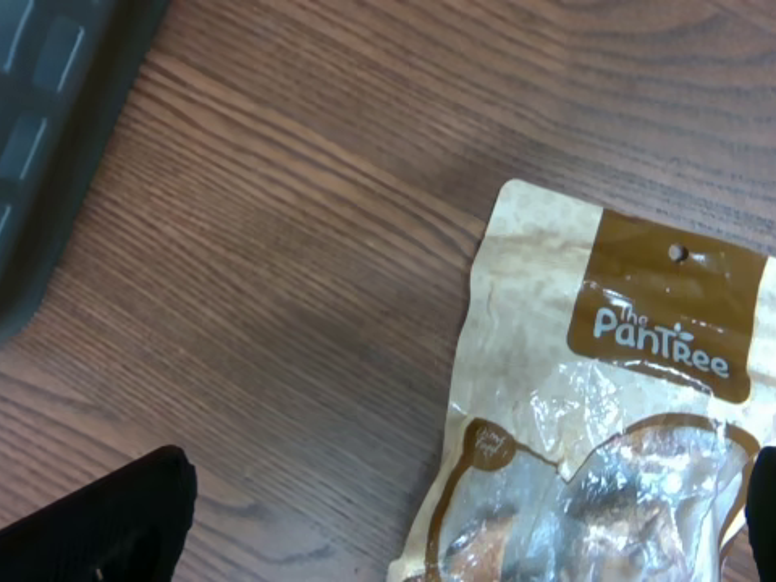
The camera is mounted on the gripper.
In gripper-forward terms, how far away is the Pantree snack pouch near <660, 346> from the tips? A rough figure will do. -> Close to 0.10 m.
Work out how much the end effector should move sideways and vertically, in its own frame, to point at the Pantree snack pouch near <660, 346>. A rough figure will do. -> Move the gripper 0.08 m to the right and 0.03 m down.
